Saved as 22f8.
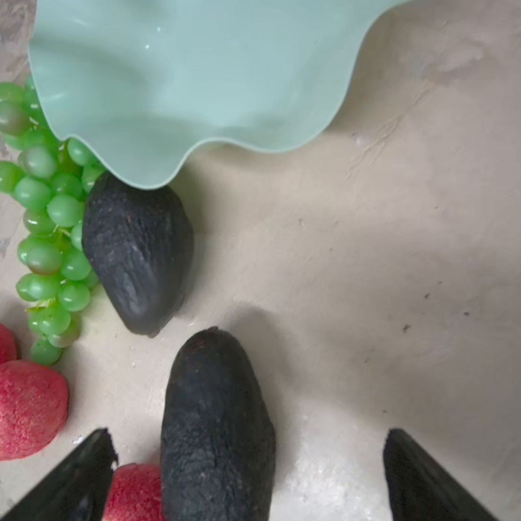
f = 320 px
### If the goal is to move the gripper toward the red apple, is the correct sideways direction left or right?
Left.

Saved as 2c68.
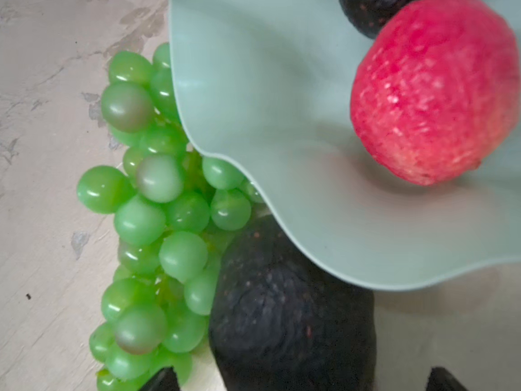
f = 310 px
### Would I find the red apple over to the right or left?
Right.

